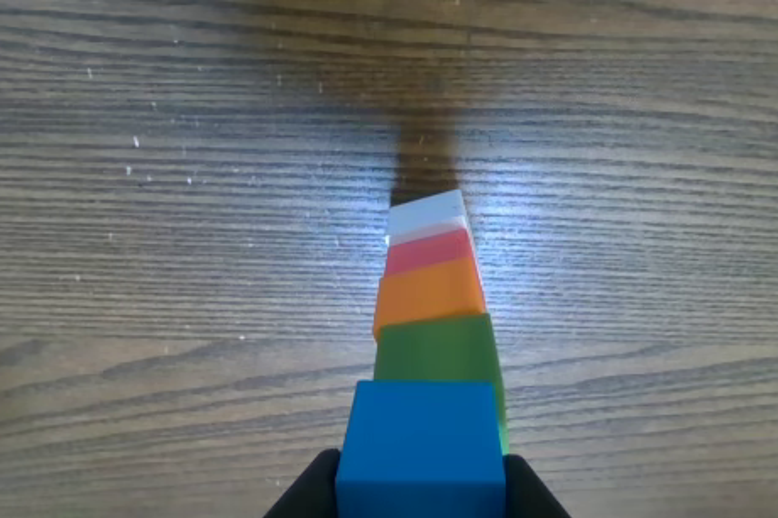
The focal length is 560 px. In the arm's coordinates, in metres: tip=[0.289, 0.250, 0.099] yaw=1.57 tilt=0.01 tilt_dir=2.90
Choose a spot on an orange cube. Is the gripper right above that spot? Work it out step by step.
Orange cube: pixel (445, 286)
Where the gripper would land: (427, 480)
Gap right in the picture ≈ 0.003 m
Gap up in the picture ≈ 0.011 m
Picture right, in the arm's axes = (cos(yaw), sin(yaw)) = (cos(1.57), sin(1.57)) = (0.001, 1.000)
Picture up, in the arm's axes = (-sin(yaw), cos(yaw)) = (-1.000, 0.001)
Move = gap right × picture right + gap up × picture up = 0.003 × (0.001, 1.000) + 0.011 × (-1.000, 0.001) = (-0.011, 0.003) m
New position = tip + move = (0.289, 0.250) + (-0.011, 0.003) = (0.278, 0.253) m
Length of the move = √((-0.011)² + 0.003²) = 0.011 m
Lined up (within 0.02 m)? 0.011 < 0.02, so yes
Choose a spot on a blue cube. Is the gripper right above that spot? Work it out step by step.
Blue cube: pixel (421, 483)
Where the gripper would land: (427, 480)
Gap right in the picture ≈ -0.001 m
Gap up in the picture ≈ 0.014 m
Picture right, in the arm's axes = (cos(yaw), sin(yaw)) = (cos(1.57), sin(1.57)) = (0.001, 1.000)
Picture up, in the arm's axes = (-sin(yaw), cos(yaw)) = (-1.000, 0.001)
Move = gap right × picture right + gap up × picture up = -0.001 × (0.001, 1.000) + 0.014 × (-1.000, 0.001) = (-0.014, -0.001) m
New position = tip + move = (0.289, 0.250) + (-0.014, -0.001) = (0.275, 0.249) m
Length of the move = √((-0.014)² + (-0.001)²) = 0.014 m
Lined up (within 0.02 m)? 0.014 < 0.02, so yes
